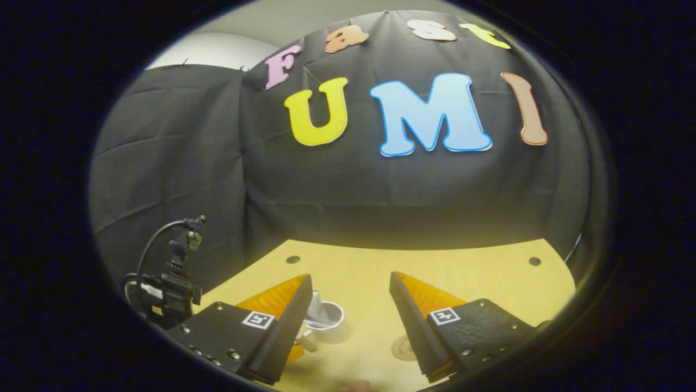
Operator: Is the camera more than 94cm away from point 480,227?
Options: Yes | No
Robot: No
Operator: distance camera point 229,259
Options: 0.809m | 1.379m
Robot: 0.809m
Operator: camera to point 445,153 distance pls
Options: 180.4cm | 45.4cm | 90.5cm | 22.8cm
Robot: 45.4cm
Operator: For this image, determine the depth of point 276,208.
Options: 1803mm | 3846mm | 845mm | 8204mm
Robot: 845mm
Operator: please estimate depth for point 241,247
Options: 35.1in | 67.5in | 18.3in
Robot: 35.1in
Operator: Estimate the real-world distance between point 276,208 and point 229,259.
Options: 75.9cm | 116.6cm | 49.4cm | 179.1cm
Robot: 49.4cm
